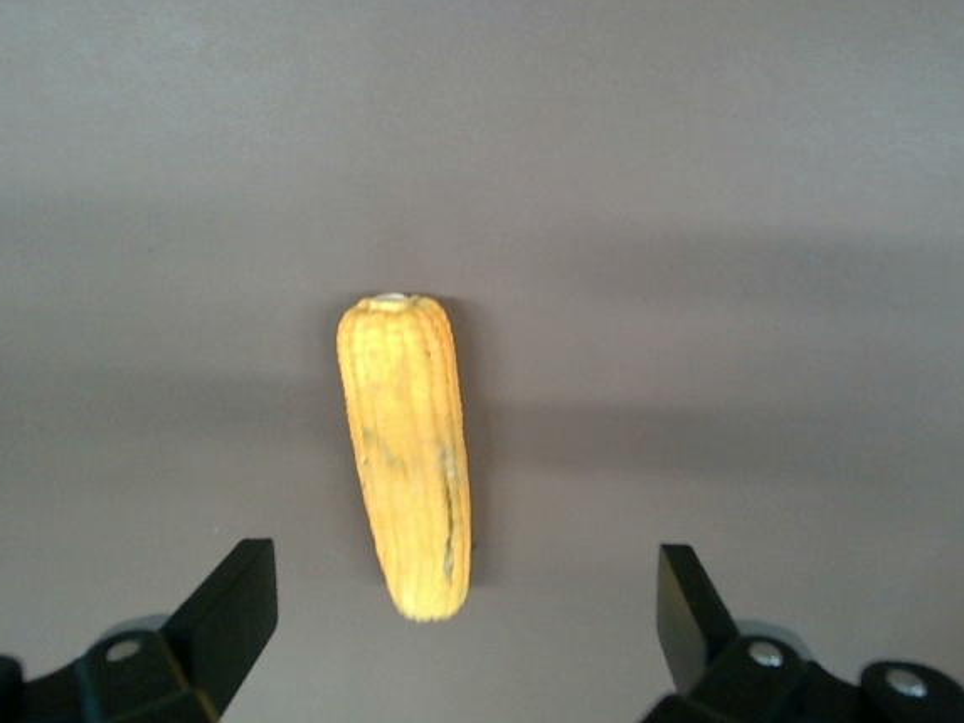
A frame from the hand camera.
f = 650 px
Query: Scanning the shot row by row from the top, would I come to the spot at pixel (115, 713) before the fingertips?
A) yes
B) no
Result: B)
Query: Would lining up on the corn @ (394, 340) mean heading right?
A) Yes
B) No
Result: B)
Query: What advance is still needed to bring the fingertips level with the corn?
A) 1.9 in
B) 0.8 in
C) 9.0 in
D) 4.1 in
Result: D)
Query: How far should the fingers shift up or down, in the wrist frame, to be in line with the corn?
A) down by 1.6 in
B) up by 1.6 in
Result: B)
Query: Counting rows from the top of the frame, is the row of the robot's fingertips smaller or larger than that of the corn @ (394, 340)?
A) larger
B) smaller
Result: A)
